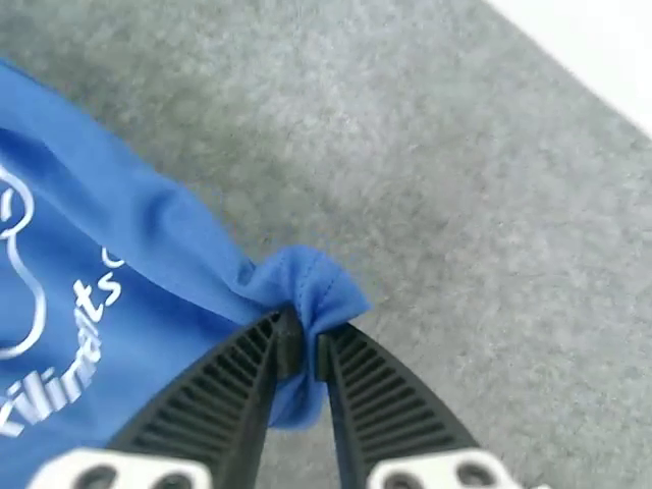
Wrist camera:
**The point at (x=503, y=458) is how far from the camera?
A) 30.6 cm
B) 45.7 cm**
A) 30.6 cm

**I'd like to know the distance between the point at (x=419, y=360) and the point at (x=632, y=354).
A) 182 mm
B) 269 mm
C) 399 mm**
A) 182 mm

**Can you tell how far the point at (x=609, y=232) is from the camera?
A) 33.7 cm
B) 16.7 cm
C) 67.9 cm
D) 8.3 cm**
A) 33.7 cm

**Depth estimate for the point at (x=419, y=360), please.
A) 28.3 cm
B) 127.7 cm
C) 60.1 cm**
A) 28.3 cm

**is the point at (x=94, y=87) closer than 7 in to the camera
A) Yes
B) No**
B) No

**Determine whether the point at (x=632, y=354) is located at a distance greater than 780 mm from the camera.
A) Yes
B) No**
B) No

